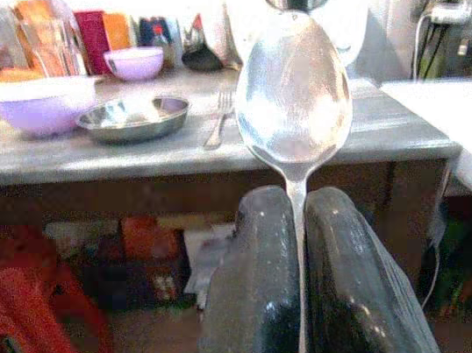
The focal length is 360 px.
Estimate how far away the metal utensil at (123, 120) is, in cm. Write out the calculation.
Real size ≈ 13.3 cm
Edges: (80, 126), (186, 113)
Apparent size = sqrt((186 - 80)^2 + (126 - 113)^2) = 107 px
Distance = focal length * real size / apparent size = 360 * 13.3 / 107 = 44.7 cm
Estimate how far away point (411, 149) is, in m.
0.396
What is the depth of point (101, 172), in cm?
40.4
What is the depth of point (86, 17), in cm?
86.1
